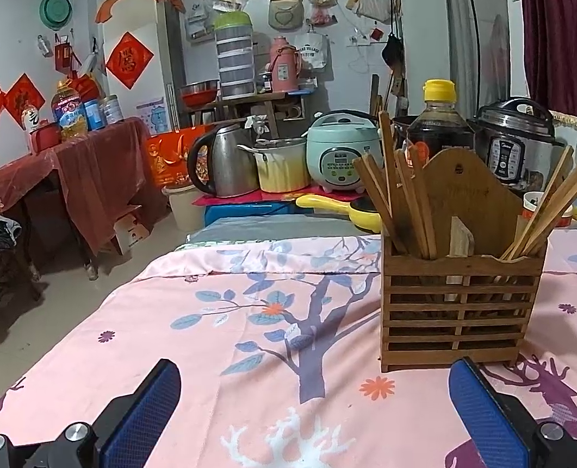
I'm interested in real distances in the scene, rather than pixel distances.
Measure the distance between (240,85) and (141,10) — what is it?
3.306ft

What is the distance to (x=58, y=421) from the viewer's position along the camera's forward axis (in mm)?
235

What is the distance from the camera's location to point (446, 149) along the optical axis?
0.961 feet

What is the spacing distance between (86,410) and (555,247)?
727 millimetres

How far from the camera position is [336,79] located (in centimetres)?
220.6

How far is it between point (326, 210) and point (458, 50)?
180.2 centimetres

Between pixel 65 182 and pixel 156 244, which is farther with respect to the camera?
pixel 156 244

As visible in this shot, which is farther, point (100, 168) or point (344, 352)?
point (100, 168)

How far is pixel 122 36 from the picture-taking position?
192.1cm

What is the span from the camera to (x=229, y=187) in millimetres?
1016

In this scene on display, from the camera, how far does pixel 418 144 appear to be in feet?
1.016

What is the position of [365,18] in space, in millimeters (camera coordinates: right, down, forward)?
(493, -1529, 1950)

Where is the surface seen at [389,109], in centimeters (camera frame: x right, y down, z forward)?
(68.5, -88.6, 215.0)

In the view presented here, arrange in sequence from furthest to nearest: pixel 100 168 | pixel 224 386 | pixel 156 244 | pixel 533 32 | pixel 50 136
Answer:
pixel 156 244, pixel 100 168, pixel 50 136, pixel 533 32, pixel 224 386

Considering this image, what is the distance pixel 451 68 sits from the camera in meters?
1.838

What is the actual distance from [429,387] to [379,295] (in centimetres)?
15.8

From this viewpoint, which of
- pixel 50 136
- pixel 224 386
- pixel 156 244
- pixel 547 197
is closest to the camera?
pixel 547 197

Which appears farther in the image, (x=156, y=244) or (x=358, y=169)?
(x=156, y=244)

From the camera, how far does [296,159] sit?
0.949 m

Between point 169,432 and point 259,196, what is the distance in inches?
31.64

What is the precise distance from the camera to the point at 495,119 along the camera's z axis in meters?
0.782

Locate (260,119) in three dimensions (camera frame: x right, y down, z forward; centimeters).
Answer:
(-18.0, -70.2, 196.6)

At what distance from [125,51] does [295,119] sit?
137.9cm
